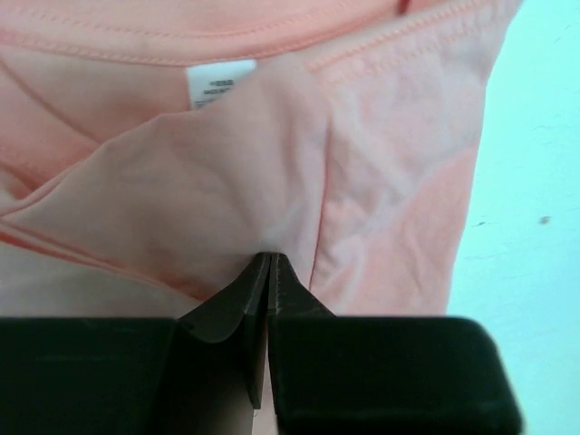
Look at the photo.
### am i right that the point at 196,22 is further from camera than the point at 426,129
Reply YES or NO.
NO

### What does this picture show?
A black gripper is over a crumpled salmon-pink garment with a small white label, lying on a pale bluish surface.

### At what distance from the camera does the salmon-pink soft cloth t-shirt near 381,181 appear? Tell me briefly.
Roughly 153 mm.

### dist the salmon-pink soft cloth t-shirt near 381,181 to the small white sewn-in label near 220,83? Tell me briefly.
It's about 77 mm.

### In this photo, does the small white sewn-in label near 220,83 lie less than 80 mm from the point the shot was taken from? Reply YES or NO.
NO

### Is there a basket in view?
No, there isn't one.

